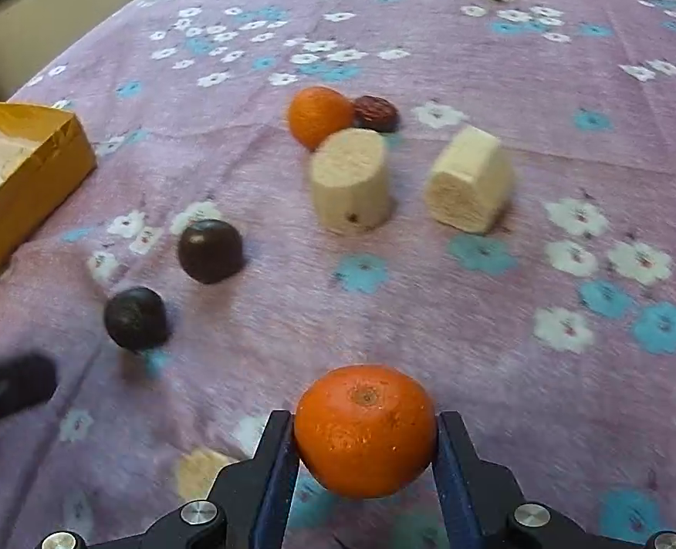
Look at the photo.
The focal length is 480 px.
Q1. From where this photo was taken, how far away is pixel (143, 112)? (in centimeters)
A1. Somewhere near 32.4 cm.

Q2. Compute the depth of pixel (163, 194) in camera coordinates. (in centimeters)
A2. I'd say 24.0 cm.

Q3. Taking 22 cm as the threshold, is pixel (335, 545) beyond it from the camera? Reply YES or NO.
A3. NO.

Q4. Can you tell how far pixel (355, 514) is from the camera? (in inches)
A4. Looks like 5.0 in.

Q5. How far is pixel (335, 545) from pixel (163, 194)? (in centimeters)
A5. The distance is about 19.3 cm.

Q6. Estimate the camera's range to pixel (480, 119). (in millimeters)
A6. Roughly 241 mm from the viewpoint.

